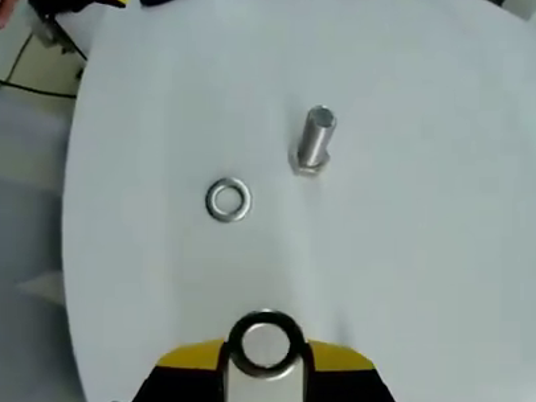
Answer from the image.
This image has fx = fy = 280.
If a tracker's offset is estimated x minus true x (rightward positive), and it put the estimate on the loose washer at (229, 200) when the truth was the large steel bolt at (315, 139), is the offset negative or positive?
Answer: negative
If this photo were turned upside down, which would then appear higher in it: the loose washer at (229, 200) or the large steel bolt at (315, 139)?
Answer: the loose washer
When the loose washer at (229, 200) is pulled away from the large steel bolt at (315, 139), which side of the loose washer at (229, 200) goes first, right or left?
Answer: left
